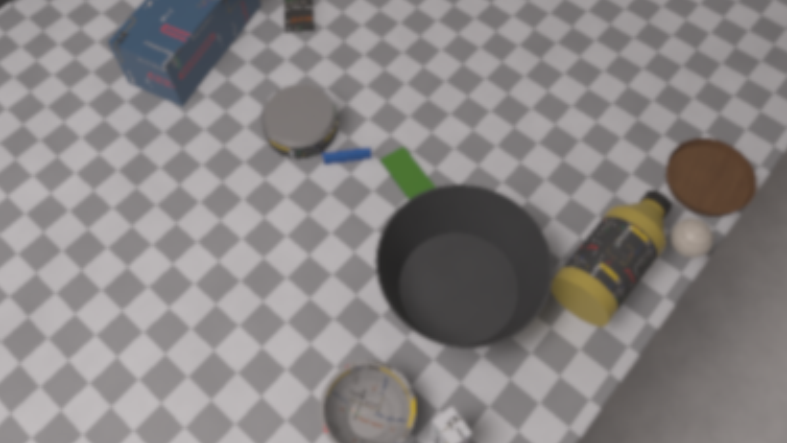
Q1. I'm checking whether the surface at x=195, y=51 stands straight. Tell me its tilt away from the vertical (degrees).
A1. 1 deg

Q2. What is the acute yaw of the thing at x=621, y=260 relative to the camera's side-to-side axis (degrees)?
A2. 49 deg

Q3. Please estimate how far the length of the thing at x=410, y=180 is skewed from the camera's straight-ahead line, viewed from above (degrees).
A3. 32 deg

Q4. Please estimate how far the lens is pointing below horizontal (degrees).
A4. 64 deg

